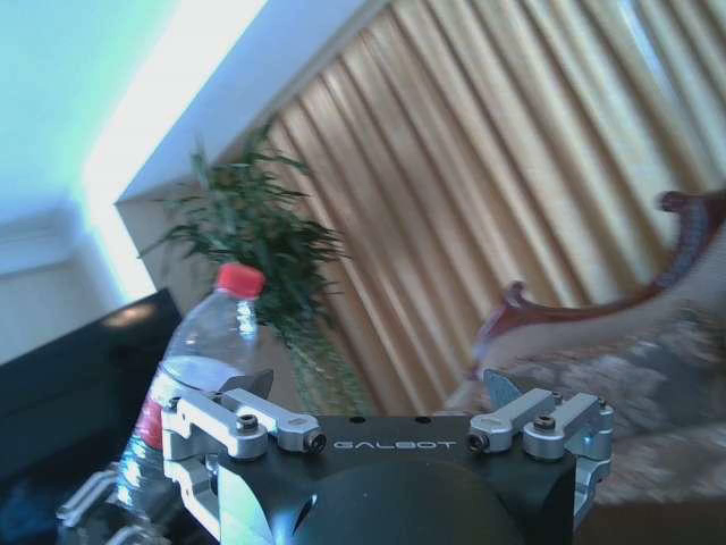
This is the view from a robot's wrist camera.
How far from the camera would you say the point at 83,399 is in meters? Leave out the unit. 2.17
What is the true 3D distance from the point at 405,128 to the point at 459,217 in meters? Leave out the unit. 0.55
Which one is more in the foreground, the point at 407,366 or the point at 600,282? point at 600,282
From where this photo was taken, how far away is the point at 298,303 in meters? Leave out the unit. 2.12
What depth would a depth sensor at the camera report for the point at 50,454 in meters? Leave out the unit. 2.09
